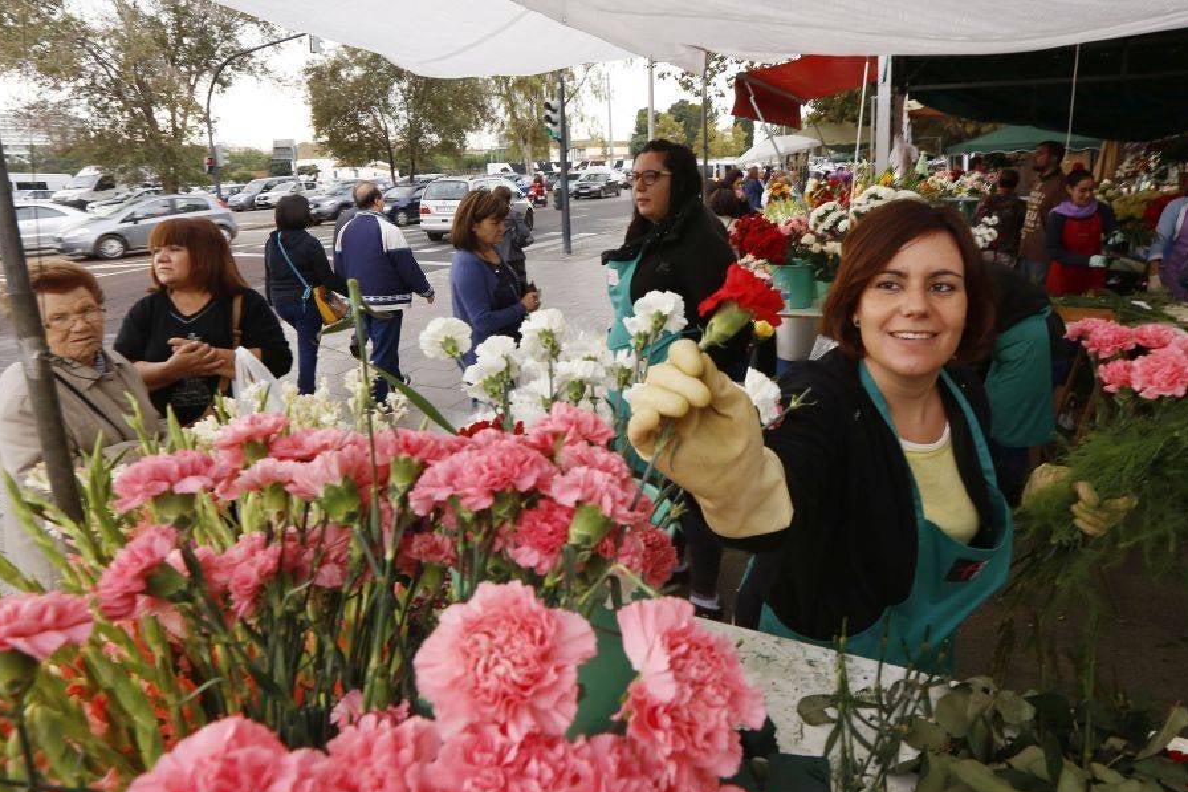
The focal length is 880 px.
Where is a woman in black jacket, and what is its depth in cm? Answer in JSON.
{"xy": [686, 273], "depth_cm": 263.9}
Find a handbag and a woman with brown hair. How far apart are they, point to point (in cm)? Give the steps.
Handbag: at (317, 292), depth ~ 448.8 cm
Woman with brown hair: at (857, 451), depth ~ 151.6 cm
Offset across the image ~ 178.9 cm
Depth offset = 448.8 - 151.6 = 297.2 cm
Straight-line distance = sqrt(offset across the image**2 + depth offset**2) = sqrt(178.9**2 + 297.2**2) = 346.9 cm
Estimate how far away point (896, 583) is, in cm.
153.7
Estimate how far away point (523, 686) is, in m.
0.691
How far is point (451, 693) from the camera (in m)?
0.702
